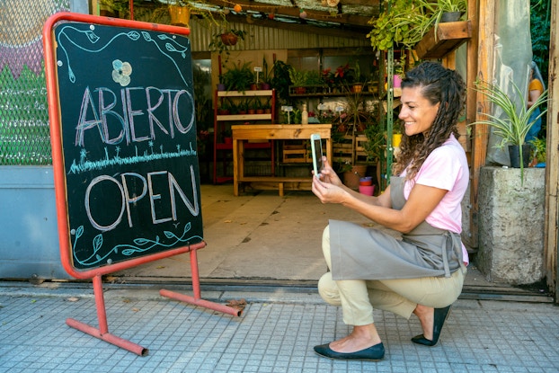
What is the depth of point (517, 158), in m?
3.350
